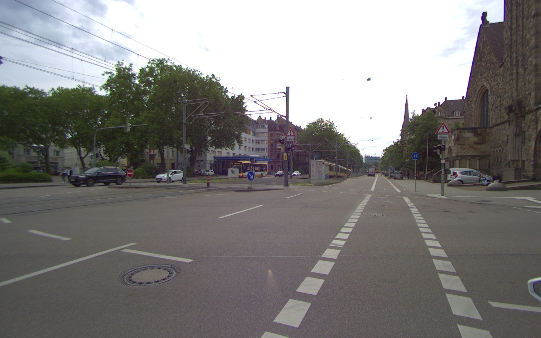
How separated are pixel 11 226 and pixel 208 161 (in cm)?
7031

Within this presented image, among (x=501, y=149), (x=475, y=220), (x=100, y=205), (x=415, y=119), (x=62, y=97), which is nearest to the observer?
(x=475, y=220)

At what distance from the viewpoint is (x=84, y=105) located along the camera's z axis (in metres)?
56.2

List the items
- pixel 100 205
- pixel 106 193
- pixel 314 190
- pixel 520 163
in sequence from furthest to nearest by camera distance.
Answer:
pixel 520 163 > pixel 314 190 > pixel 106 193 > pixel 100 205

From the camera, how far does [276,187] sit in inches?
733

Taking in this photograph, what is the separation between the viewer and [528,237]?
6.17 metres

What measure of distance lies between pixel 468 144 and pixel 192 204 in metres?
38.0

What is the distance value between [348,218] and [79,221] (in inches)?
284

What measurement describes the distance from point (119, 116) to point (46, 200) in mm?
47270

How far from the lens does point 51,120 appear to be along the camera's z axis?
59258 millimetres

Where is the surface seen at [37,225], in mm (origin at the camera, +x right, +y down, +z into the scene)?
(-5578, 1243, 6572)

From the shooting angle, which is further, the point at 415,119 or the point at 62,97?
the point at 62,97

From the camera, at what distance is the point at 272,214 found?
857 cm

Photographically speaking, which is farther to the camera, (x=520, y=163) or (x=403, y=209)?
(x=520, y=163)

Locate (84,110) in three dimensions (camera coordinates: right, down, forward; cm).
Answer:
(-4093, -1256, 6024)

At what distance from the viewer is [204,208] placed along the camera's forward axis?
9.44m

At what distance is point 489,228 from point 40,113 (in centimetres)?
6706

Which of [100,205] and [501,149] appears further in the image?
[501,149]

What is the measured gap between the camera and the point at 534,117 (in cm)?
2443

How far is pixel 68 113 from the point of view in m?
55.8

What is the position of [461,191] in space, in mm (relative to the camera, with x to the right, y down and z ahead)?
(12799, 1349, 18766)

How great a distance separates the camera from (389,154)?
59.7 meters

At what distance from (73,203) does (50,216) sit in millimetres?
2752
